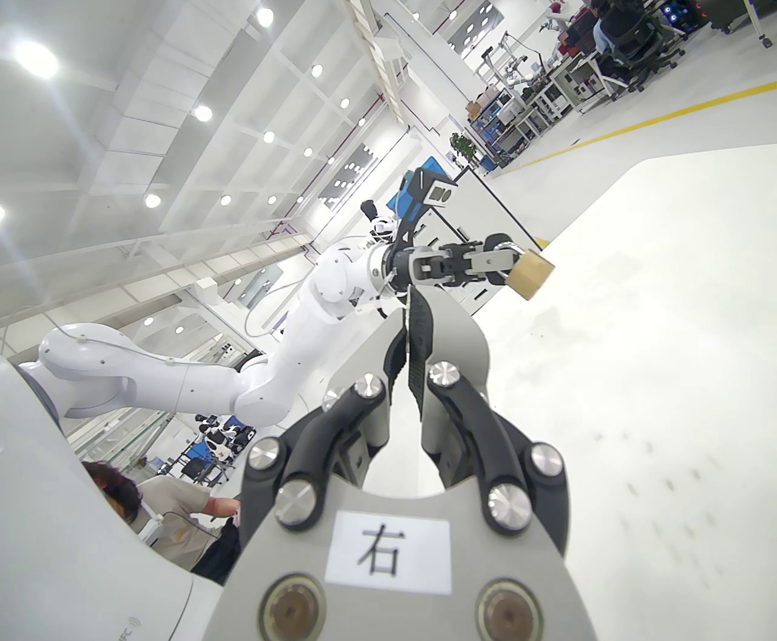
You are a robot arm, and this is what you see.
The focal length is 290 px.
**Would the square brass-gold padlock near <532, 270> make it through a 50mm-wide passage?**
yes

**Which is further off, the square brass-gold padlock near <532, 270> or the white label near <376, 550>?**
square brass-gold padlock

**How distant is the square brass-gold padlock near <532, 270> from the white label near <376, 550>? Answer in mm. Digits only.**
293

